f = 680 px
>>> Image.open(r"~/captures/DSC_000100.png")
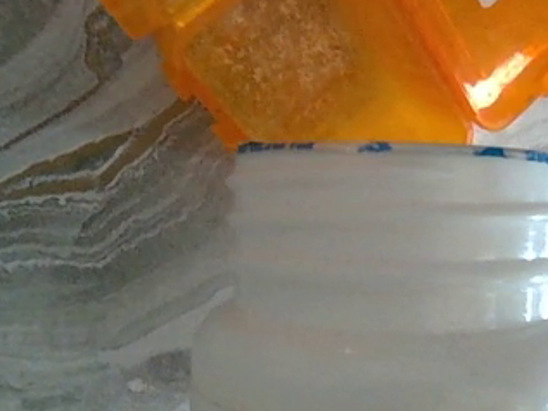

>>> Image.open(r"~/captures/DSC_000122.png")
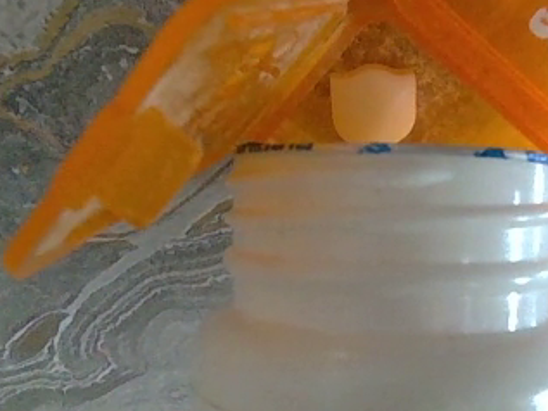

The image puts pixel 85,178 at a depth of 0.086 m.
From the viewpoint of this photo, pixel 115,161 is 0.084 m away.
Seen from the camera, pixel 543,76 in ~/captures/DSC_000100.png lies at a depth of 0.093 m.
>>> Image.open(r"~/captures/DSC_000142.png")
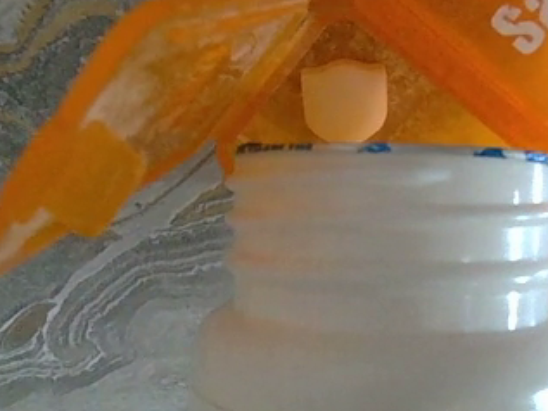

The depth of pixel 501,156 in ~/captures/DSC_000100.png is 0.065 m.
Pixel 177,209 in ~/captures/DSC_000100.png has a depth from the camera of 0.110 m.
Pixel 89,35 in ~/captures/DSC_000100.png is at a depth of 0.098 m.
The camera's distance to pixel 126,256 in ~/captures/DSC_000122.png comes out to 0.124 m.
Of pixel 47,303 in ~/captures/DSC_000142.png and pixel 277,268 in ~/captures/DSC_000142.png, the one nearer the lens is pixel 277,268 in ~/captures/DSC_000142.png.
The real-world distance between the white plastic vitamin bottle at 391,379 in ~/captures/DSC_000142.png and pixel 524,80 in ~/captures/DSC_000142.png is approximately 0.041 m.
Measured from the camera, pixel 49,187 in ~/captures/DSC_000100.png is 0.103 m away.
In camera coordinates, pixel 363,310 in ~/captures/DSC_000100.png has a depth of 0.065 m.
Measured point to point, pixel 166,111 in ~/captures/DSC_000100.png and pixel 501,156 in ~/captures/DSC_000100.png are 0.055 m apart.
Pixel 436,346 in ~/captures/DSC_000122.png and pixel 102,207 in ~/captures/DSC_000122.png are 0.046 m apart.
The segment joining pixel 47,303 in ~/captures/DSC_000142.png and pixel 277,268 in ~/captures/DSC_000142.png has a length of 0.078 m.
